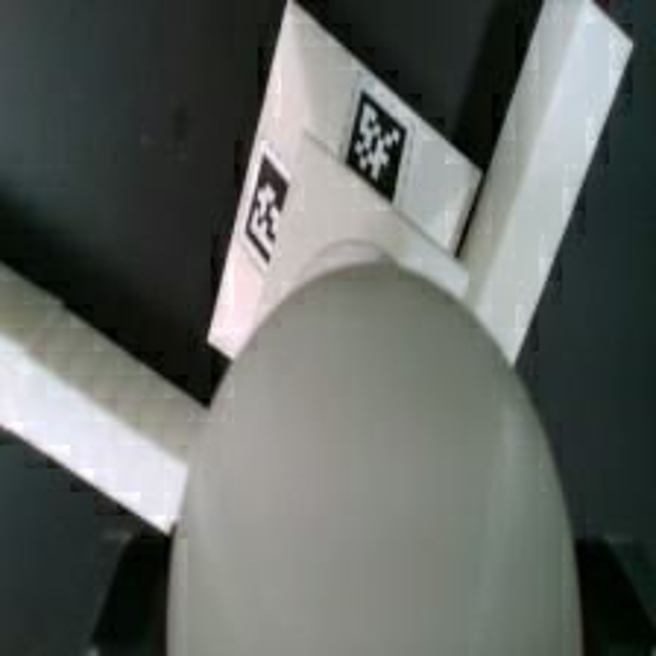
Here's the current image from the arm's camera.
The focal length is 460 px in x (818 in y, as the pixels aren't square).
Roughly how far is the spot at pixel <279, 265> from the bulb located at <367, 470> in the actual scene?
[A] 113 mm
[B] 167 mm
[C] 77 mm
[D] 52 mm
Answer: C
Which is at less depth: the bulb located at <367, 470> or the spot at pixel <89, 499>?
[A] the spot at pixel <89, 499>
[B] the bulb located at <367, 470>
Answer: B
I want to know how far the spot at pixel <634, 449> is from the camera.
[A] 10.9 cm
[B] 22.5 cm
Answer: B
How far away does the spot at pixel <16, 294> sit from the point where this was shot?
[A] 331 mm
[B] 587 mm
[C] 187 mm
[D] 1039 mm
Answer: C
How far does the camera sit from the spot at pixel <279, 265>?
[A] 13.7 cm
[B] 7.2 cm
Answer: A
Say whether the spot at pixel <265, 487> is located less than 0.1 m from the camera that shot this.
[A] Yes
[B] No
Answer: A
